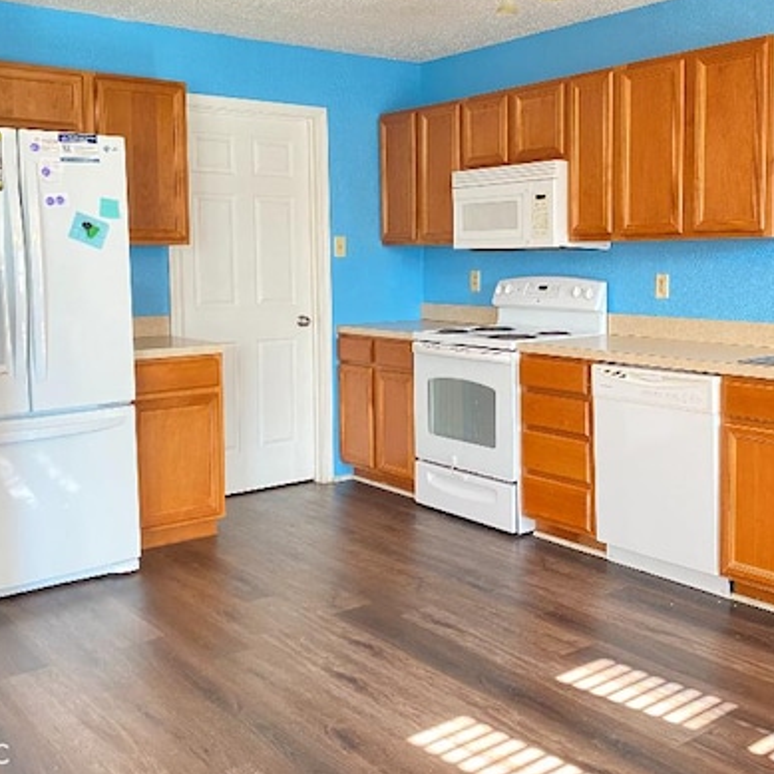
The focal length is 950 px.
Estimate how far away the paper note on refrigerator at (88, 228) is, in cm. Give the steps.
Edge pixels: (71, 224), (107, 237)
True span ≈ 14.6 cm
Span in the image = √((107 − 71)² + (237 − 224)²) = 38 px
Depth = focal length × true span / span in the image = 950 × 14.6 / 38 = 365.0 cm
